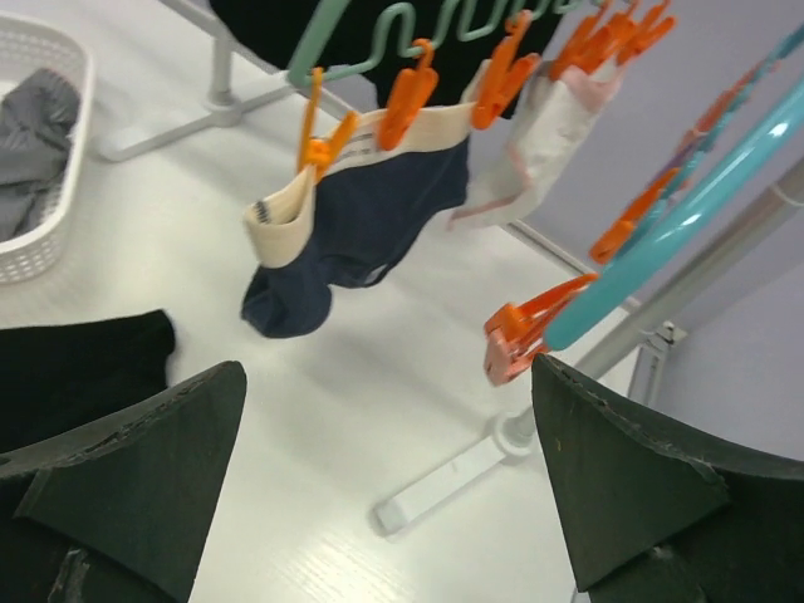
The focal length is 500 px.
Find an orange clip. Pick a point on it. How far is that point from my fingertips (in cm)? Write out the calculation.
Where the fingertips would meet: pixel (387, 369), depth ≈ 14.9 cm
Orange clip: pixel (415, 84), depth ≈ 30.7 cm
Forward = object depth − fingertip depth = 30.7 − 14.9 = 15.8 cm
Right of the fingertips ≈ 1.2 cm
Down from the fingertips ≈ -15.6 cm
Distance = √(forward² + right² + down²) = √(15.8² + 1.2² + (-15.6)²) = 22.2 cm
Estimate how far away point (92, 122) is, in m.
0.633
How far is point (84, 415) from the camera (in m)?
0.436
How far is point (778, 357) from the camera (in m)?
0.580
